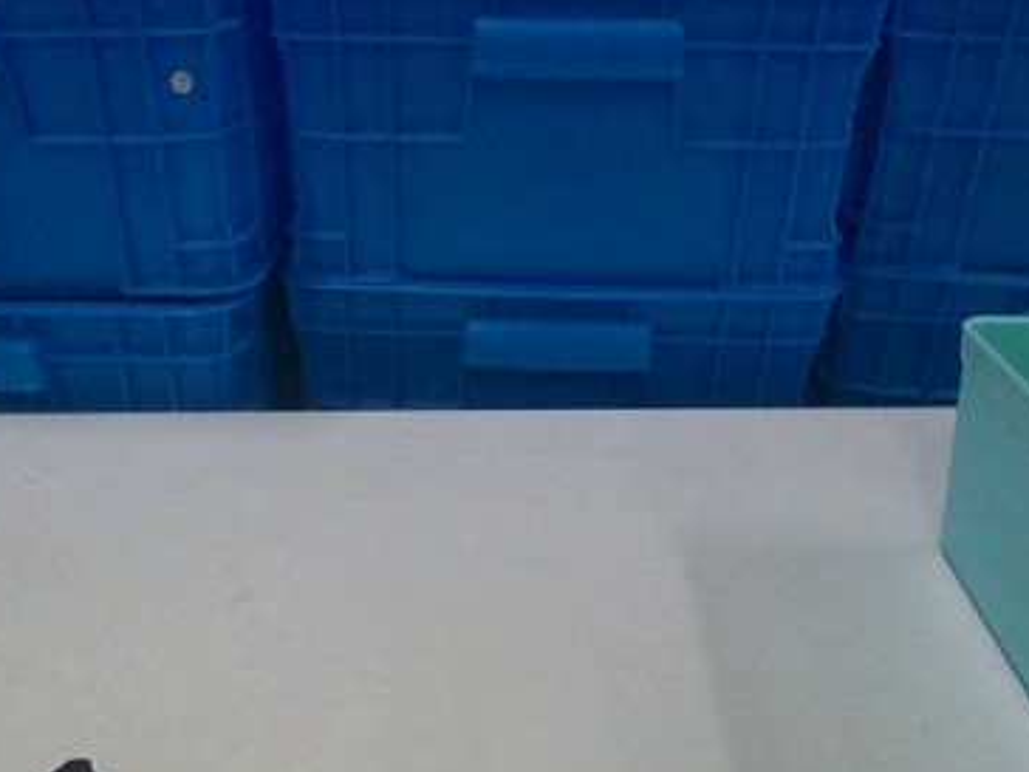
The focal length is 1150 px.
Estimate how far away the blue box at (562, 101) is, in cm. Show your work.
Actual span ≈ 29.2 cm
Edge pixels: (289, 101), (855, 101)
Span in the image = 855 − 289 = 566 px
Depth = focal length × actual span ÷ span in the image = 1150 × 29.2 ÷ 566 = 59.3 cm
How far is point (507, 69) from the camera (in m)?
0.570
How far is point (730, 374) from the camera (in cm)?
66.4
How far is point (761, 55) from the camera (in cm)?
57.7
